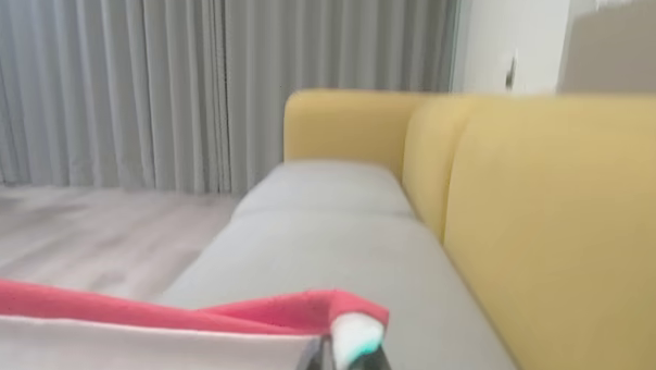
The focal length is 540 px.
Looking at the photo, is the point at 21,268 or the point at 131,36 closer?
the point at 21,268

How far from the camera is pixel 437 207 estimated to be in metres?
1.630

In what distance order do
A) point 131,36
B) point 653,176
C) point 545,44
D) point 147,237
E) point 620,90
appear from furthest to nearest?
1. point 131,36
2. point 147,237
3. point 545,44
4. point 620,90
5. point 653,176

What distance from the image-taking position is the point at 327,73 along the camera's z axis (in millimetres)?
3669

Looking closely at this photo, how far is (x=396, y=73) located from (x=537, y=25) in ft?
5.739

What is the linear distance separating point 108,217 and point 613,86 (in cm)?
249.3

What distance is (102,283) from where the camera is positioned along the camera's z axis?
189.2 centimetres

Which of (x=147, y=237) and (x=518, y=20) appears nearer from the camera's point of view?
(x=518, y=20)

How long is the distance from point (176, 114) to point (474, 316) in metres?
3.207

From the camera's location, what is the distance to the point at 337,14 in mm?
3631

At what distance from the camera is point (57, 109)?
12.214 ft

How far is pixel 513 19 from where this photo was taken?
7.425 ft

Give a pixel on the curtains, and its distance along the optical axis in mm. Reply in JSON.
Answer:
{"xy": [164, 26], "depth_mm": 3635}

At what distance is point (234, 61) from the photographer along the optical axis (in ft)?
12.023

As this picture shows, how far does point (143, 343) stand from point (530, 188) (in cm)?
80.2

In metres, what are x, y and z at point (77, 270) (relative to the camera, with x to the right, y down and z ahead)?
(-0.962, 0.324, 2.045)

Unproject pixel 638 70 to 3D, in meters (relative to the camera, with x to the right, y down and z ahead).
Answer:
(0.670, -0.244, 1.216)

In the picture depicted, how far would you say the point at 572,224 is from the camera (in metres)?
0.673
